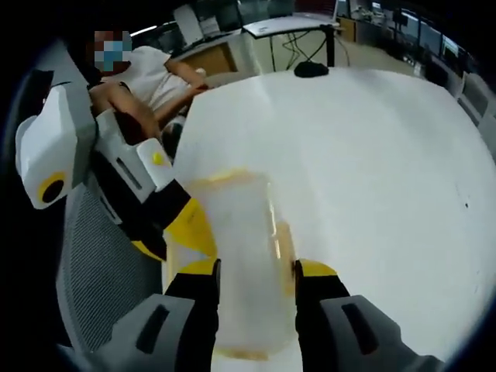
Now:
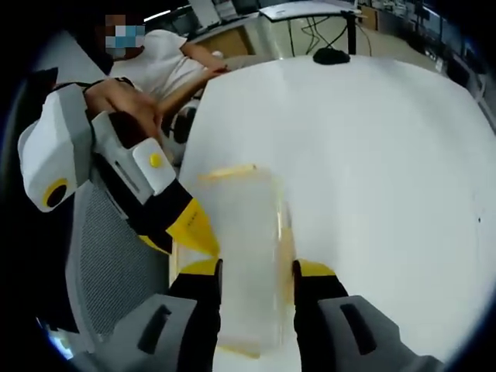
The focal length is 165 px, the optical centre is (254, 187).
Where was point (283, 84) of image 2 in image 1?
[267, 96]
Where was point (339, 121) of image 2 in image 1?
[320, 127]
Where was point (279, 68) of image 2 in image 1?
[262, 82]
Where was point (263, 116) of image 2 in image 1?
[250, 126]
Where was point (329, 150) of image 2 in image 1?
[313, 153]
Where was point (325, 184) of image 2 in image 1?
[312, 183]
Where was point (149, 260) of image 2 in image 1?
[139, 269]
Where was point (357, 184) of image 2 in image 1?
[342, 181]
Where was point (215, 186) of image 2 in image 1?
[206, 192]
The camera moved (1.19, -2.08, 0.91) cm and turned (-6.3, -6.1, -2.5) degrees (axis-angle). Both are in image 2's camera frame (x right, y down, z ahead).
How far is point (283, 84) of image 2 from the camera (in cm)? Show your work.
Same point in image 1: (267, 96)
Lens distortion: too large to triangulate
Depth by eye ≈ 29.6 cm
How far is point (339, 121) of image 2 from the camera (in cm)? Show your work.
Same point in image 1: (320, 127)
Lens distortion: too large to triangulate
Depth by eye ≈ 22.2 cm
